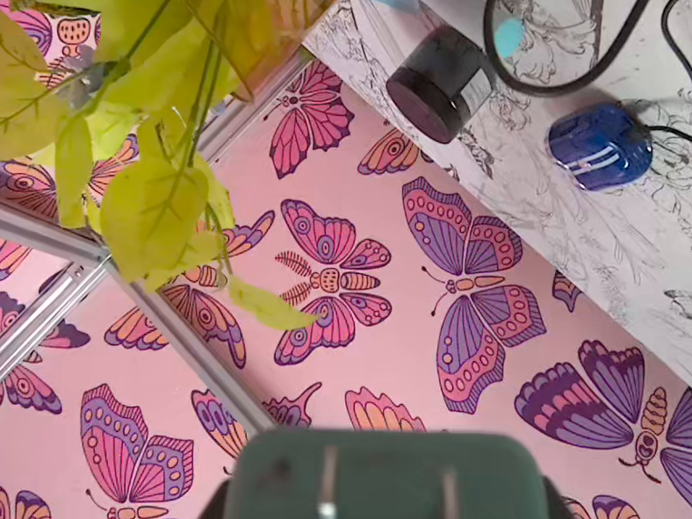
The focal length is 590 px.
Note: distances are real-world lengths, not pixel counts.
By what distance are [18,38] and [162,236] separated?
0.17 m

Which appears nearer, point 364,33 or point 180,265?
point 180,265

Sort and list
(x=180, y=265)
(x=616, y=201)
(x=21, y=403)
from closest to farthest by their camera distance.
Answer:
1. (x=180, y=265)
2. (x=616, y=201)
3. (x=21, y=403)

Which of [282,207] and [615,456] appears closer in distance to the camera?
[615,456]

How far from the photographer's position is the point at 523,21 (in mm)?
366

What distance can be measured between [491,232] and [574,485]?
0.32 meters

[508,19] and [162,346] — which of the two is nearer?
[508,19]

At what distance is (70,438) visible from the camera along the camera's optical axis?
0.86 metres

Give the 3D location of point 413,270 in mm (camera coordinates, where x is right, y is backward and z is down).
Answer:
(96, -840, 10)

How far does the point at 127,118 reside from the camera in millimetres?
267

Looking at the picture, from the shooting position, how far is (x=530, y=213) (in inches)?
25.21

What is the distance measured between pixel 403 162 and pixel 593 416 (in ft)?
1.34

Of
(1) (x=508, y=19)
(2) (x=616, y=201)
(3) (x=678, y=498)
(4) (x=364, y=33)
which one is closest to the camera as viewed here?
(1) (x=508, y=19)

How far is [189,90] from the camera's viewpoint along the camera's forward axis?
269 mm

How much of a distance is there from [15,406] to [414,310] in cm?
56.4

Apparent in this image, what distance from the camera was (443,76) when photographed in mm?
436

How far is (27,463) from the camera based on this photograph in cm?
86.6

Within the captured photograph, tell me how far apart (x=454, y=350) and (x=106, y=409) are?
1.576 feet

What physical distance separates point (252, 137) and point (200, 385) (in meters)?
0.34

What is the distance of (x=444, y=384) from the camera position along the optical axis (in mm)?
814

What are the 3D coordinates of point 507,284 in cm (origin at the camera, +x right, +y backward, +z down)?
(22.5, -82.1, 2.9)

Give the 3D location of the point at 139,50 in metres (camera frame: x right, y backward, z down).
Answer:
(-0.087, -0.247, -0.083)

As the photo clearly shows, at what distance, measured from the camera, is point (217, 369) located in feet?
2.71
